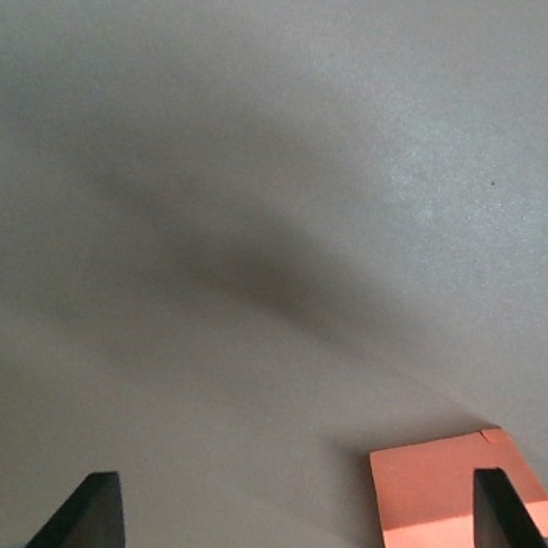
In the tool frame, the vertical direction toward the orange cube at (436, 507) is down.
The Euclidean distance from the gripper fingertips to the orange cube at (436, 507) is 8.1 centimetres.
